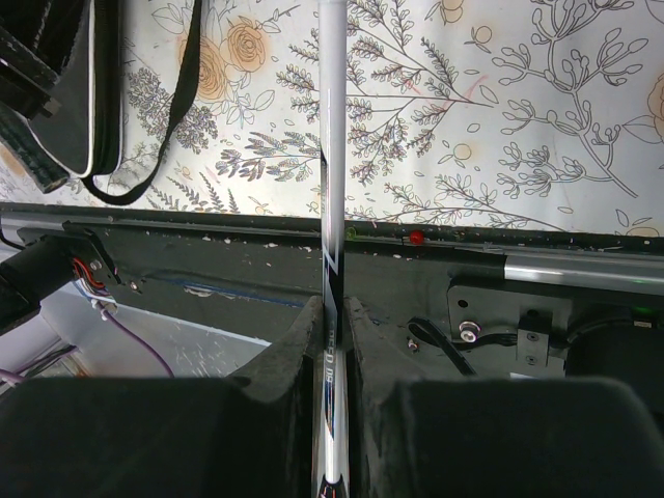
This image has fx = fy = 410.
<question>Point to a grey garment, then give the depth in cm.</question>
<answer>not in frame</answer>
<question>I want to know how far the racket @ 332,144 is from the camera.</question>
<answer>11.1cm</answer>
